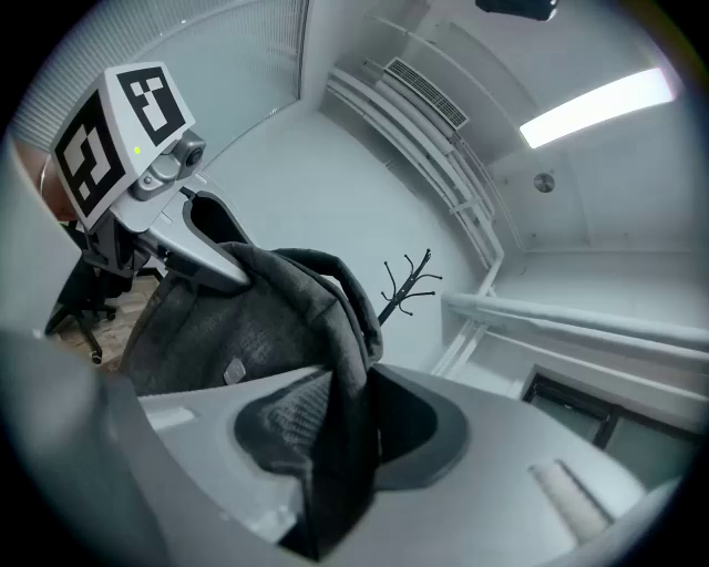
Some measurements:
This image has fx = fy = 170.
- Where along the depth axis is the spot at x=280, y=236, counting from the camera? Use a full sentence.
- The distance between the lens and the spot at x=280, y=236 is 147.4 cm.
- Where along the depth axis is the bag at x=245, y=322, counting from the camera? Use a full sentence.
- The distance between the lens and the bag at x=245, y=322 is 12.8 cm.
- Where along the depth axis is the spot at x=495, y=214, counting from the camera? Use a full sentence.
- The distance between the lens and the spot at x=495, y=214 is 157.6 cm.
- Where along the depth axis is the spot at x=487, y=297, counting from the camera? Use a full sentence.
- The distance between the lens and the spot at x=487, y=297 is 140.2 cm.
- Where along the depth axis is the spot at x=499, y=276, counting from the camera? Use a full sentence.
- The distance between the lens and the spot at x=499, y=276 is 178.9 cm.
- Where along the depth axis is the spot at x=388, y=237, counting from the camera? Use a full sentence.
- The distance between the lens and the spot at x=388, y=237 is 174.3 cm.
